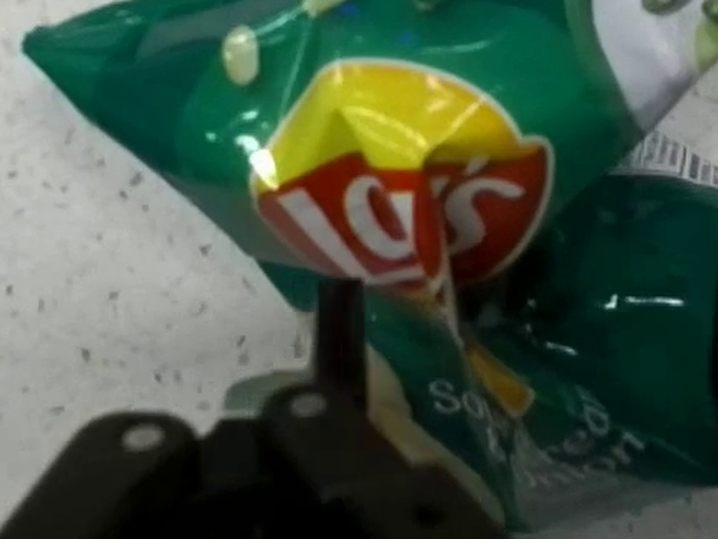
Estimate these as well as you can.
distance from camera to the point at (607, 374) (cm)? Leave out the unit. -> 18.1
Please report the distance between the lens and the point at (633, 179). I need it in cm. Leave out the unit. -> 20.1
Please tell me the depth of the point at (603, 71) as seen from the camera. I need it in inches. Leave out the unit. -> 6.0
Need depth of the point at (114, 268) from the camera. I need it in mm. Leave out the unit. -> 234
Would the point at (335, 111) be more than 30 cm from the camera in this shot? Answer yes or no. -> no
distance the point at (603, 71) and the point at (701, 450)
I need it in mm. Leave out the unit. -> 67
